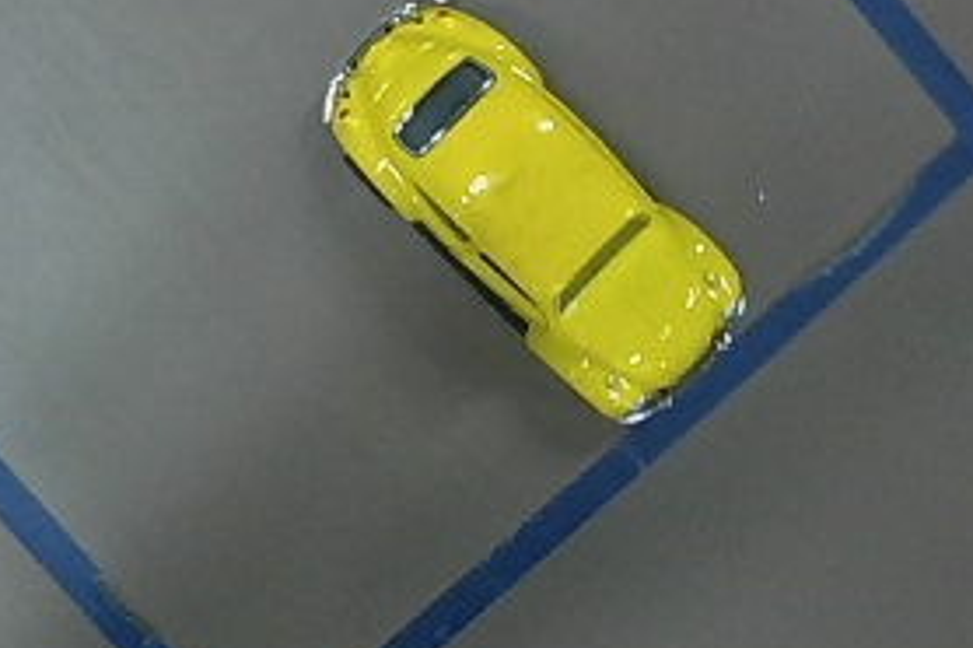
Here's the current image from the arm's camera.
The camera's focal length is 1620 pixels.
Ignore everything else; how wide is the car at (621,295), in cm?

Best guess: 4.3 centimetres.

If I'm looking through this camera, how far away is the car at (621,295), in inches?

Roughly 14.4 inches from the viewpoint.

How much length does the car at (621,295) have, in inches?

4.3 inches end to end.

